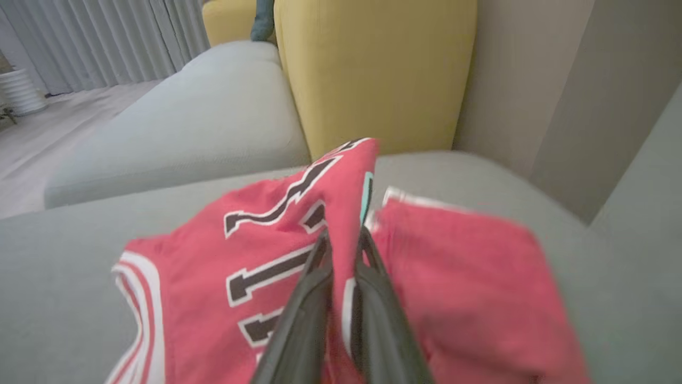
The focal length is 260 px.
Operator: From where this photo was taken, how far away is point [66, 132]? Answer in cm. Tell me briefly.
Robot: 179.4 cm, roughly.
Operator: Looking at this photo, what's the depth of the yellow cushion at [373, 70]? Answer in cm. Tell me briefly.
Robot: 43.0 cm from the camera.
Operator: Guess how far point [113, 39] is from the lens. Answer in cm. Answer in a sentence.
Robot: Point [113, 39] sits about 270.5 cm away.
Operator: I'd like to know the distance between the yellow cushion at [373, 70] and point [138, 215]. Answer in cm. Tell me briefly.
Robot: Best guess: 40.1 cm.
Operator: How much distance separates the camera from point [543, 242]? Answer in cm. Tell me briefly.
Robot: Somewhere near 26.3 cm.
